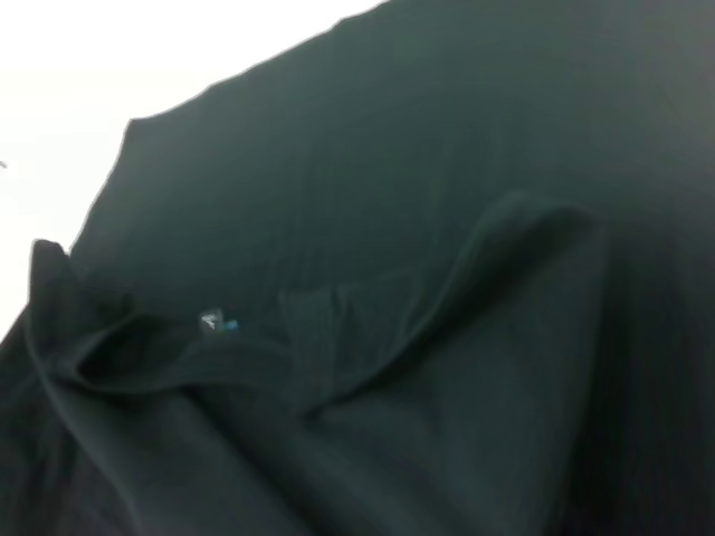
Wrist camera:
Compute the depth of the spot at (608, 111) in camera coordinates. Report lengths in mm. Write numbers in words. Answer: three hundred thirty-five millimetres
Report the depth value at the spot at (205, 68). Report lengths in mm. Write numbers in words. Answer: six hundred seventy-three millimetres
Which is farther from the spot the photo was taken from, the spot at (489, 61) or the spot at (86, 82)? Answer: the spot at (86, 82)
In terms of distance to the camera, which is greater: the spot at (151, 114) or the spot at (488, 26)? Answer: the spot at (151, 114)
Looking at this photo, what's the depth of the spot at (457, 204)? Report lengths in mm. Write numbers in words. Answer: three hundred sixty-one millimetres
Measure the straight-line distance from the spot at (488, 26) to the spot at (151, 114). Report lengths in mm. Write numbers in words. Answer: three hundred eighty-four millimetres
